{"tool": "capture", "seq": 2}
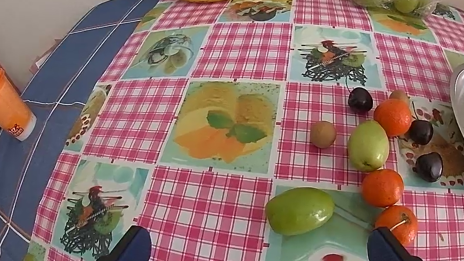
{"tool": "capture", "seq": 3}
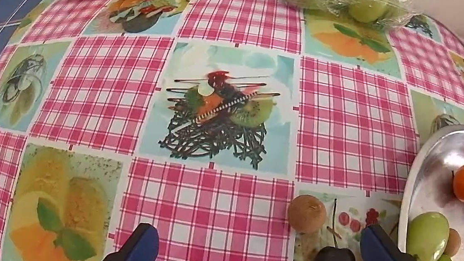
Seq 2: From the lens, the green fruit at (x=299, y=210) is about 19.0cm away.
